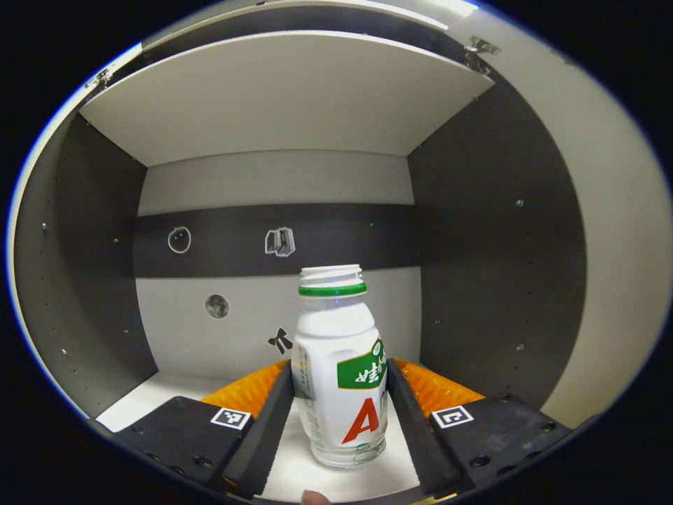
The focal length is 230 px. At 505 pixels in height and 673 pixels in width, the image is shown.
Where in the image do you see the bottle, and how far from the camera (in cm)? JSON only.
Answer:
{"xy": [339, 372], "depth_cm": 10.1}

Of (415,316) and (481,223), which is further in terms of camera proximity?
(415,316)

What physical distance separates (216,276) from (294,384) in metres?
0.229

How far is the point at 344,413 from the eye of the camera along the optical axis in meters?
0.098

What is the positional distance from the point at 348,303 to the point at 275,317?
21.9 cm

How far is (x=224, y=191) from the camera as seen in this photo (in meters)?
0.300

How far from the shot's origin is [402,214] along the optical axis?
351mm

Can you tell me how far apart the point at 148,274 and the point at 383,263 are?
38.0cm

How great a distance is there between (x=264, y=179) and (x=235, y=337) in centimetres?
27.1

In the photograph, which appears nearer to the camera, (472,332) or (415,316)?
(472,332)

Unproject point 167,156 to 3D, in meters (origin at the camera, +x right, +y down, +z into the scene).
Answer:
(-0.300, -0.196, 0.278)

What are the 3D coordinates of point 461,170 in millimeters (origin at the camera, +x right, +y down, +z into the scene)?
(169, -127, 252)

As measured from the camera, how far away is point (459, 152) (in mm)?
248

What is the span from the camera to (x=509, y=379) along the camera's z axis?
0.517ft

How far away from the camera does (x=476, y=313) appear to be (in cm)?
23.8

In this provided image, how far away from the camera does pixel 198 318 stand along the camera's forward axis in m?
0.275

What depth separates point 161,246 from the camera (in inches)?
10.65

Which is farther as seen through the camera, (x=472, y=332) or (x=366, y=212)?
(x=366, y=212)
